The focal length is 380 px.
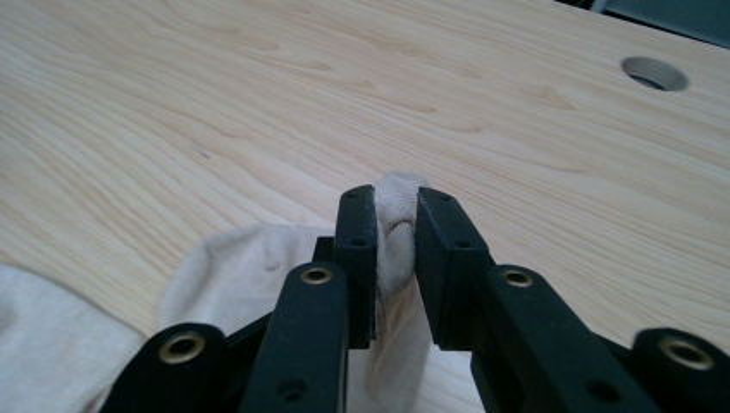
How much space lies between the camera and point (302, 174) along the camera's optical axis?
0.678ft

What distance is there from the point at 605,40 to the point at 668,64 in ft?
0.174

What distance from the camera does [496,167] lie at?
0.218 m

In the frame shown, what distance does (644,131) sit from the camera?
9.74 inches

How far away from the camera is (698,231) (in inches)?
7.70

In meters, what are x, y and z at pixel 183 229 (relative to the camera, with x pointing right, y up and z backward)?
(-0.088, -0.011, -0.181)

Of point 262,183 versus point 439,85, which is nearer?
point 262,183

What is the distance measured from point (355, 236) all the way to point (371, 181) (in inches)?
5.20

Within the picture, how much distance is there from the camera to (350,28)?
0.316 m

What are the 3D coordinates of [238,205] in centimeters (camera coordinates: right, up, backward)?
(-6.5, 0.0, -19.2)

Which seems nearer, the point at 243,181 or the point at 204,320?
the point at 204,320

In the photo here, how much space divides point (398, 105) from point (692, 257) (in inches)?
7.12

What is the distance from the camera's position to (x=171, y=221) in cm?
18.4

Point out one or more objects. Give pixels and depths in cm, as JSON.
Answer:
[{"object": "fabric", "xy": [396, 233], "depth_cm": 9.6}]

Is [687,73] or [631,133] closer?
[631,133]

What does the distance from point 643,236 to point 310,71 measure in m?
0.230

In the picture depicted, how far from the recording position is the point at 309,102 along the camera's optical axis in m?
0.249

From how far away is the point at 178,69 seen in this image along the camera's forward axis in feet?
0.873
